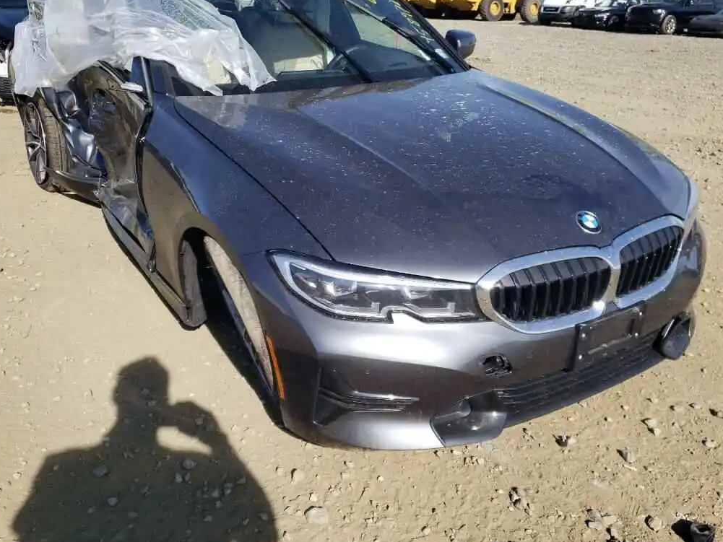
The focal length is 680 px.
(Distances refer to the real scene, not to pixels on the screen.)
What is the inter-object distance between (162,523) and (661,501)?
1.71 m

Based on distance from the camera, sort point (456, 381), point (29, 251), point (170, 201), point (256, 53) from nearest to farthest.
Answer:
1. point (456, 381)
2. point (170, 201)
3. point (256, 53)
4. point (29, 251)

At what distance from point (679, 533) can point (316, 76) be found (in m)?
2.40

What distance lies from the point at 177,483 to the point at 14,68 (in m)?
3.79

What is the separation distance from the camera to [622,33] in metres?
21.3

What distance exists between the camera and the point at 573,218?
2.23 meters

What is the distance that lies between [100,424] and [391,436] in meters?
1.28

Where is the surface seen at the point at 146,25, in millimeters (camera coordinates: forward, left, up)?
(3161, 1001, 1146)

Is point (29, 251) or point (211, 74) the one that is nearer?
point (211, 74)

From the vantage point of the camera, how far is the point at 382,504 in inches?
93.6

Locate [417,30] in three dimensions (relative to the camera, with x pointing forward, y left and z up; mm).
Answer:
(3871, -317, 1372)

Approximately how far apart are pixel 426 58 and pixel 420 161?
1.44 meters

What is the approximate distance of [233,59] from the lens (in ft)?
9.97

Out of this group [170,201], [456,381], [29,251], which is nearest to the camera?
[456,381]

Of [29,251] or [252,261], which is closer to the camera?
[252,261]

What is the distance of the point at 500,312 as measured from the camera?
206 cm

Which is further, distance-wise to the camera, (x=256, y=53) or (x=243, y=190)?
(x=256, y=53)

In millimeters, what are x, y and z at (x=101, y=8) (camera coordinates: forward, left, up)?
(3540, 1359, 1375)

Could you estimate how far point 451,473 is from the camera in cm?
251

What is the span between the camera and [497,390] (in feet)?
7.01

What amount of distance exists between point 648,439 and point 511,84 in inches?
76.9

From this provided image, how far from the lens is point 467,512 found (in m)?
2.35

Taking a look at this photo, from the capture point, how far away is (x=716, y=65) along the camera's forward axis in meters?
12.9
